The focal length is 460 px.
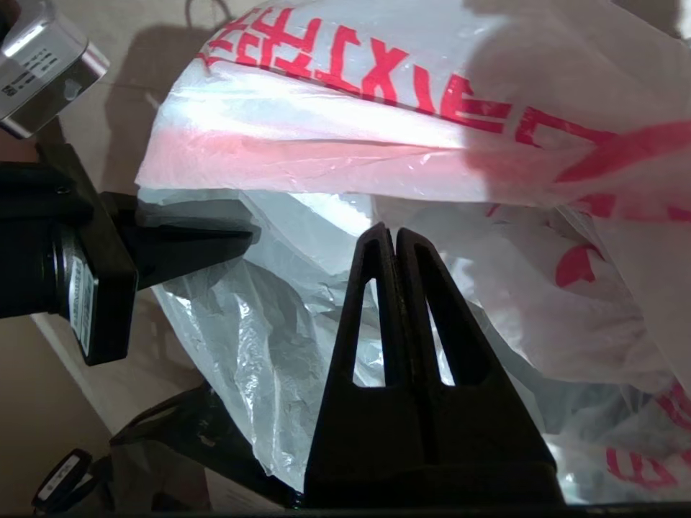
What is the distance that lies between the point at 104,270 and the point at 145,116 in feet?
1.617

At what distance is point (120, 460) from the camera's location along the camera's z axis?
0.513 m

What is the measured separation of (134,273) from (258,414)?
0.110 metres

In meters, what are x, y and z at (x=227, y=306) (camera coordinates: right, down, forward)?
(-0.068, 0.027, 0.270)

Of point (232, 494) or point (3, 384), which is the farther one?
point (3, 384)

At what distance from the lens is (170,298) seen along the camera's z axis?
0.257 metres

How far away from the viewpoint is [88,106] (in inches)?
25.45

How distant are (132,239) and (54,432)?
1.142 metres

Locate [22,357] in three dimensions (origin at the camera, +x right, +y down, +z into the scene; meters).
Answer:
(-0.682, 0.209, 0.995)

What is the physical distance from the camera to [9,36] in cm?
14.6

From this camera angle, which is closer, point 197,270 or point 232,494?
point 197,270

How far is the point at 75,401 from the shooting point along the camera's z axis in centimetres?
110.9

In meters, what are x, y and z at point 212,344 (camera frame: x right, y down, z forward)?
(-0.075, 0.048, 0.265)

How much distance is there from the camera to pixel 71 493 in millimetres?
444

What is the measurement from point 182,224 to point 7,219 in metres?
0.076

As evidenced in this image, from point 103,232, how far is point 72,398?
111.0 cm

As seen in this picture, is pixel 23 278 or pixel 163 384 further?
pixel 163 384

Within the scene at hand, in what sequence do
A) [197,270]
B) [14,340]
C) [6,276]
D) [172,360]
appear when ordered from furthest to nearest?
[14,340]
[172,360]
[197,270]
[6,276]

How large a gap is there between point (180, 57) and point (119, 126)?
15.7 cm

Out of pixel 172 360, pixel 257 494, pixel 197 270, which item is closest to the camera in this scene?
pixel 197 270

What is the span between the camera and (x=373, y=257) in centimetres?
11.4

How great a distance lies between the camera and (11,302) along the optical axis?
0.192 metres

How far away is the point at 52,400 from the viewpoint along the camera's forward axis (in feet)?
3.523
